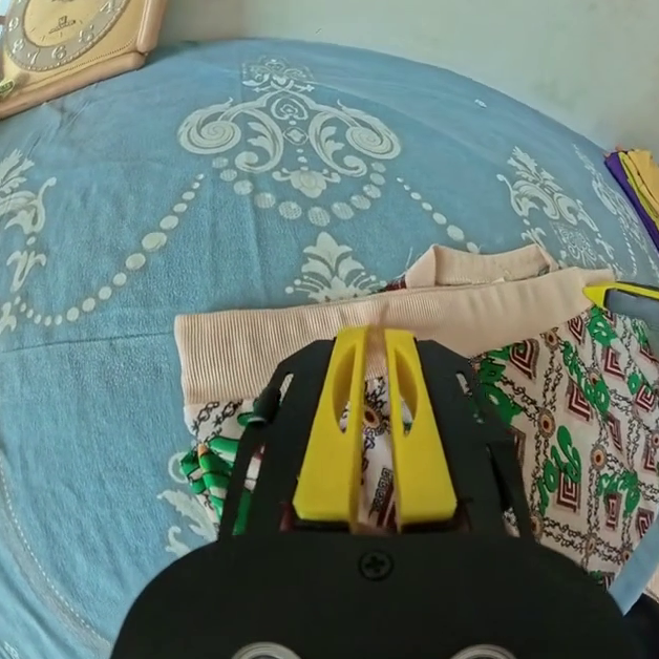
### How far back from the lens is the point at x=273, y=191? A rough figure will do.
The point at x=273, y=191 sits about 12 inches away.

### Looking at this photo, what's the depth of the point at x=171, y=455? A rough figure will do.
It's 8 inches away.

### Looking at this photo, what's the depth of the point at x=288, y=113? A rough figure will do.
It's 14 inches away.

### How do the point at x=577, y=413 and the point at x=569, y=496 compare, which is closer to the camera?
Pretty sure it's the point at x=569, y=496.

